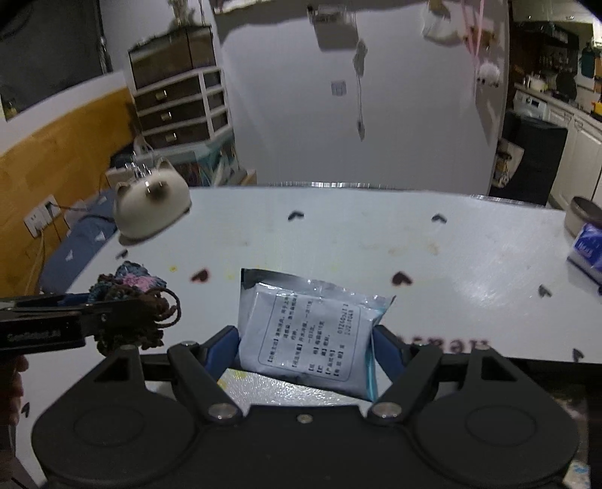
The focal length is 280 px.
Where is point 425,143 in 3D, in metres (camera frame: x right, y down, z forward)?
(0.470, -0.468, 0.977)

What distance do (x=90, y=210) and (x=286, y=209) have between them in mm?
825

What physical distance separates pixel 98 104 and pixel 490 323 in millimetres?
1522

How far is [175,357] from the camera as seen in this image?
0.262 feet

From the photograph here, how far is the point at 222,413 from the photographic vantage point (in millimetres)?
54

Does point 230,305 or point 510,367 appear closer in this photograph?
point 510,367

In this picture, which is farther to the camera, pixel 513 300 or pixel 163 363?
pixel 513 300

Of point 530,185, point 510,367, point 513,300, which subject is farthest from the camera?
point 530,185

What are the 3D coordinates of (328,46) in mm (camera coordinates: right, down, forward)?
(76, -786, 804)

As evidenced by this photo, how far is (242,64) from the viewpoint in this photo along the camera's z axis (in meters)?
0.898

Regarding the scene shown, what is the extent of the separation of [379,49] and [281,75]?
1.282 feet

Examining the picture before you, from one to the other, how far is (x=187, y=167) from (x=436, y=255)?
89.9 centimetres

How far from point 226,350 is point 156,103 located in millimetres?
1113

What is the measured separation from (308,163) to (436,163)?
1.786 feet

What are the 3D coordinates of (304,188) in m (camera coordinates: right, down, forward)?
(-0.005, -0.151, 0.572)

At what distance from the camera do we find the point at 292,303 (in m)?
0.132

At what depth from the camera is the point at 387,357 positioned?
10.5 cm

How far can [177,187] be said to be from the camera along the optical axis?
51.4 centimetres

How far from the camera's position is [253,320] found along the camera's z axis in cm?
13.0

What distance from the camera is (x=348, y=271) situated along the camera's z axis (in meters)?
0.383

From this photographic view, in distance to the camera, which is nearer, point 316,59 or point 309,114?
point 316,59

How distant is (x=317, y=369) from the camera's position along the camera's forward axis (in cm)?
11.8

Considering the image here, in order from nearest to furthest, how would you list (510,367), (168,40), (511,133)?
(510,367), (168,40), (511,133)
